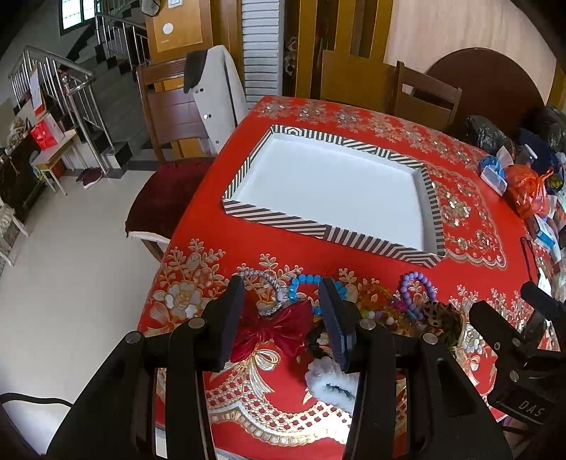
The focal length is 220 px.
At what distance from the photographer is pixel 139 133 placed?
69.42 inches

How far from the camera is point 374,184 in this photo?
0.37 metres

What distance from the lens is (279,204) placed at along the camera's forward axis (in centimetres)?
33.3

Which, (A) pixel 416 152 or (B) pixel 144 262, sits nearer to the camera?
(A) pixel 416 152

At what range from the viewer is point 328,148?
0.42 m

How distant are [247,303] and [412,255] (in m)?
0.23

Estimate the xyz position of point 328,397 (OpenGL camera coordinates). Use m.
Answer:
(0.043, -0.148, -0.149)

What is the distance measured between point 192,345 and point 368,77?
1.15 meters

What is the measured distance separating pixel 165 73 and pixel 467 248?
113.0 cm

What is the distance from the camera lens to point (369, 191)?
35.6 cm

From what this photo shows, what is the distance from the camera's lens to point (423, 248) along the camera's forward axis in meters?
0.29

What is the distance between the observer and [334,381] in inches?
6.02

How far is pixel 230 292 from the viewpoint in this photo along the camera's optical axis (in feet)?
0.32

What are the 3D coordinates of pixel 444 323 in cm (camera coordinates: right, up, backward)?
(20.7, -11.6, -19.9)

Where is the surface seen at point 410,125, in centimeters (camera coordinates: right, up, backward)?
(42.4, 34.8, -56.0)

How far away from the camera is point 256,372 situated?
0.656 feet

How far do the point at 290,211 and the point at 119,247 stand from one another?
1.33 metres

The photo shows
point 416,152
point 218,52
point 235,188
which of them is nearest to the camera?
point 235,188

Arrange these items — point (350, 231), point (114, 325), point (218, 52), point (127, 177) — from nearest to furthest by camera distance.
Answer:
point (350, 231) < point (218, 52) < point (114, 325) < point (127, 177)

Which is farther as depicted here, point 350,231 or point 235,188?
point 235,188

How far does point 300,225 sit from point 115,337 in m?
1.19

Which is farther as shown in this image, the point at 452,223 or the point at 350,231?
the point at 452,223

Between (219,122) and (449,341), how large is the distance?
3.195 ft
